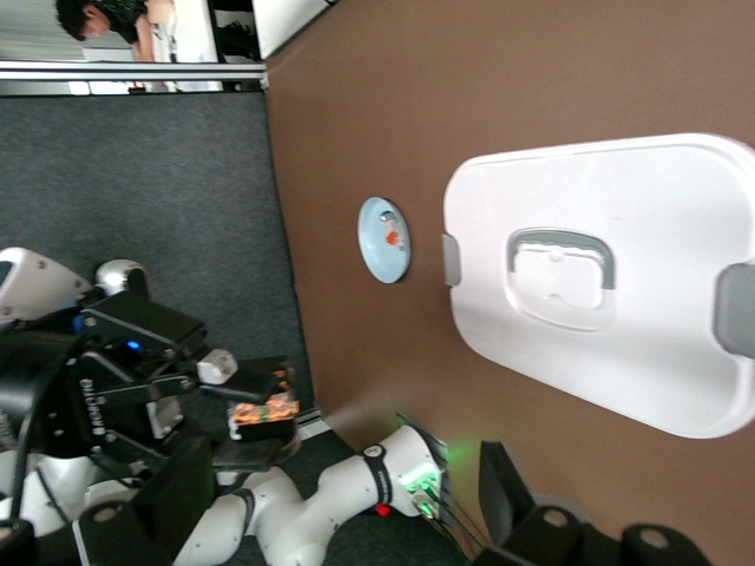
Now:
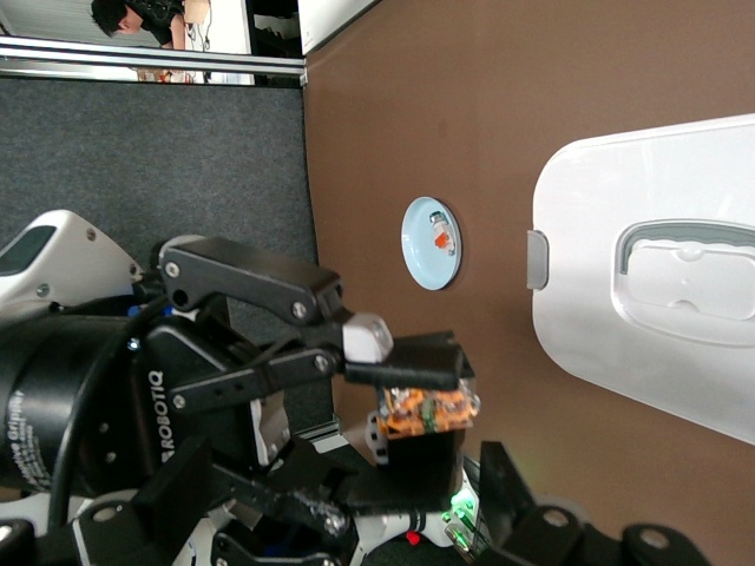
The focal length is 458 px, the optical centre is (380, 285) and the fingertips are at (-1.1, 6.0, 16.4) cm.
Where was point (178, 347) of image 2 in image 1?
[100, 365]
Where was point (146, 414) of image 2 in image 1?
[81, 404]
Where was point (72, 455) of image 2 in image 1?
[31, 433]
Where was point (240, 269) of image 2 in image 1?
[132, 325]
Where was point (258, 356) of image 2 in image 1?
[150, 376]
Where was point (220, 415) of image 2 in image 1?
[128, 409]
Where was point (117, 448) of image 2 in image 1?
[63, 427]
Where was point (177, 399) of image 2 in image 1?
[100, 398]
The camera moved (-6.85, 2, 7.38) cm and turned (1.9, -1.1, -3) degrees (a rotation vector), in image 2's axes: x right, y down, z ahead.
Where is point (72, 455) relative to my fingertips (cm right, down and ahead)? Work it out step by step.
Match in image 1: (31, 433)
Lens distortion: small
Without the rotation = (31, 433) rotated by (-1.9, 1.1, 3) degrees = (34, 429)
Shift in x = 34 − 72 = -38 px
Pixels from centre = 34 − 380 = -346 px
Depth = (focal length × move right − pixels from centre × move ahead) ÷ shift = (458 × (-6.85) − (-346) × 7.38) ÷ (-38) = (-3137.3 − (-2553.48)) ÷ (-38) = -583.82 ÷ (-38) = 15.4 cm
Right of the camera ≈ -10.5 cm
Down from the camera ≈ 5.8 cm
From the fingertips = (right, down, depth) − fingertips = (-10.5, 5.8, 15.4) − (-1.1, 6.0, 16.4) = (-9.4, -0.2, -1.0) cm
Would closing now pinch that exact spot? no
